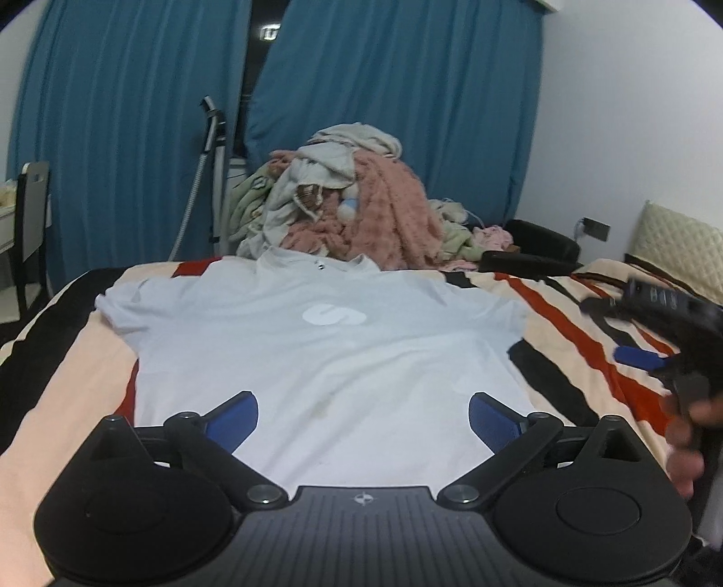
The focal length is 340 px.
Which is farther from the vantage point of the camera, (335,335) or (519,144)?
(519,144)

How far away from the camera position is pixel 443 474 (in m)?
0.300

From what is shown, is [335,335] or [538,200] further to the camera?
[538,200]

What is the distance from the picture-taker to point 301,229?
4.374ft

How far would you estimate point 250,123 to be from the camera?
4.711 ft

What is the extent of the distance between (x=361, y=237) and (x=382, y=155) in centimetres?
45.1

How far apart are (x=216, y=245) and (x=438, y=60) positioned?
1647 mm

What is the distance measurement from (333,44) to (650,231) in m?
1.853

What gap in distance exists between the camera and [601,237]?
5.126 feet

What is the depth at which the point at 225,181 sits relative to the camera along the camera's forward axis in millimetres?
1425

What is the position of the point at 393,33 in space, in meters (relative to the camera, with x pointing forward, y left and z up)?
(1.408, -0.159, 1.596)

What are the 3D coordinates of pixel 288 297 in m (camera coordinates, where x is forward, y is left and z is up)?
(0.594, 0.137, 0.035)

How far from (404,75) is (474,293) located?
1.541 meters

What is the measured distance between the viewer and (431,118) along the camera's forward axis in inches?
68.75

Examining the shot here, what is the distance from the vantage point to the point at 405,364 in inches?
18.52

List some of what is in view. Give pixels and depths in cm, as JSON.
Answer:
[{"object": "striped bed", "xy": [587, 342], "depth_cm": 67.7}, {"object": "pale blue T-shirt", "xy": [316, 352], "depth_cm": 46.4}]

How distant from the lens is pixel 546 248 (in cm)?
182.2

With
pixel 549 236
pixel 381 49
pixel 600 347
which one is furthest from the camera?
pixel 549 236
